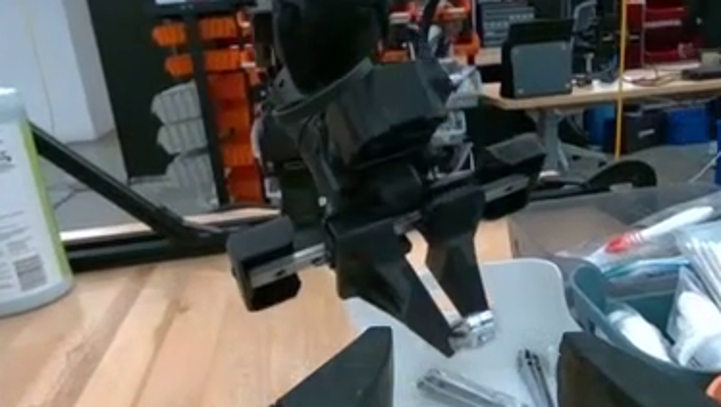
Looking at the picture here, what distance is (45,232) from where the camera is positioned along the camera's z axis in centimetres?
69.3

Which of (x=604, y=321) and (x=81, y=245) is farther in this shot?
(x=81, y=245)

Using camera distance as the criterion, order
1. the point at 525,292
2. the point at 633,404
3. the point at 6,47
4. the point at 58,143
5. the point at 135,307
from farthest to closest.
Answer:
1. the point at 6,47
2. the point at 58,143
3. the point at 135,307
4. the point at 525,292
5. the point at 633,404

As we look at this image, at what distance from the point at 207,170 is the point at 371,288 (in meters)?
2.990

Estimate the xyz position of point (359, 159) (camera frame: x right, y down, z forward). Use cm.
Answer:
(0.0, -2.2, 31.6)

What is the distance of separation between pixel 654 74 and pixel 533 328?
2.852m

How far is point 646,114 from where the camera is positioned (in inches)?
151.68

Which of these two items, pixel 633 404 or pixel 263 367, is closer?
pixel 633 404

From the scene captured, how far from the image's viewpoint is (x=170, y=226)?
80.2 centimetres

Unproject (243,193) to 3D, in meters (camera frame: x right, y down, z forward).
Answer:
(-0.549, -0.040, 3.049)

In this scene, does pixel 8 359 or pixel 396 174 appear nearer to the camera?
pixel 396 174

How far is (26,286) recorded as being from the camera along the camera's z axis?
2.223 feet

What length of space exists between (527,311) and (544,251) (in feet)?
0.244

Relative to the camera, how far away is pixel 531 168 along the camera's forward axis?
0.352 meters

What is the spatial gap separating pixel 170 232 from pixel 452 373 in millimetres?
483

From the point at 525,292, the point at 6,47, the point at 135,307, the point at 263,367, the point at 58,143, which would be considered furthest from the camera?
the point at 6,47

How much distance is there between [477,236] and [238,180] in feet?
7.959

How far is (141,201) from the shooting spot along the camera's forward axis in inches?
31.20

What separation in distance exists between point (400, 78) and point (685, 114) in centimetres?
398.3

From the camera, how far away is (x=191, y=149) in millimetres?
3196

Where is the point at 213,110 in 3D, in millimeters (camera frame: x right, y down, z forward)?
(-675, -422, 2991)

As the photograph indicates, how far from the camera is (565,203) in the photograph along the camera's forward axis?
1.864 ft

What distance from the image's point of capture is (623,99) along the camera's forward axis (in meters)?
2.546
